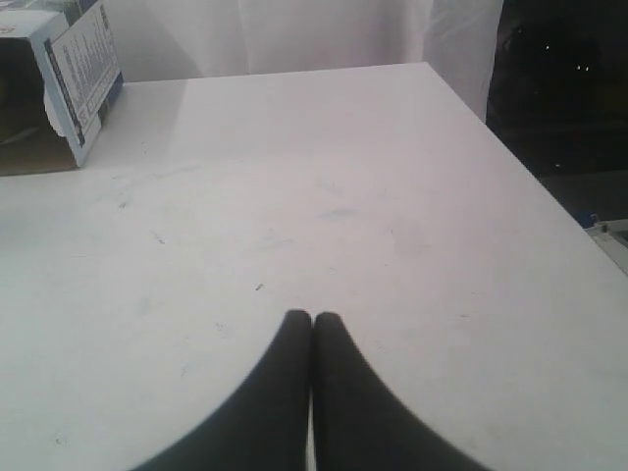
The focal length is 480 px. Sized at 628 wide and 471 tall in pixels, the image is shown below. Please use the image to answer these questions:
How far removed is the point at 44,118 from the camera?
451 mm

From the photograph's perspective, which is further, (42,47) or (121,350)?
(42,47)

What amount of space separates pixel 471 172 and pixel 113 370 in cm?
32.6

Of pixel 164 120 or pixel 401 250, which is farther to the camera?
pixel 164 120

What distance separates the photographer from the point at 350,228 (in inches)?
15.01

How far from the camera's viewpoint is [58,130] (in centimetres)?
46.1

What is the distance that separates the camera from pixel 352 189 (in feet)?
1.394

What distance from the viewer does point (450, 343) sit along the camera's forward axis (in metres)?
0.286

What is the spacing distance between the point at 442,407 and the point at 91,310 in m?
0.233

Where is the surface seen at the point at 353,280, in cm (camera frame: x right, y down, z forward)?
(2.8, 4.6, 33.4)

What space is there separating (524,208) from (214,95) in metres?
0.412

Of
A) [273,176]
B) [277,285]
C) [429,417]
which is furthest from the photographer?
[273,176]

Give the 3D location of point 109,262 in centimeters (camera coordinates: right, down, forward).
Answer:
(-15.4, 3.7, 37.0)

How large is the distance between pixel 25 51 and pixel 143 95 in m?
0.240

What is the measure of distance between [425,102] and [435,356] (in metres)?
0.362

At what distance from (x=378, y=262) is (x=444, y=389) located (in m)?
0.106

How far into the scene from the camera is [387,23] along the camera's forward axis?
2.307 ft

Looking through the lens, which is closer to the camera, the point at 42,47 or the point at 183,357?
the point at 183,357

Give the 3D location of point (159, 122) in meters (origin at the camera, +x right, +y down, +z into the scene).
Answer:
(-0.182, -0.109, 0.576)

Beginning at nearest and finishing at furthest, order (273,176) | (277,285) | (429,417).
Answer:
(429,417), (277,285), (273,176)

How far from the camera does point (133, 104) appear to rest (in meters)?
0.627

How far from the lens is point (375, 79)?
63.3 cm

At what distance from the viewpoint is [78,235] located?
1.315ft
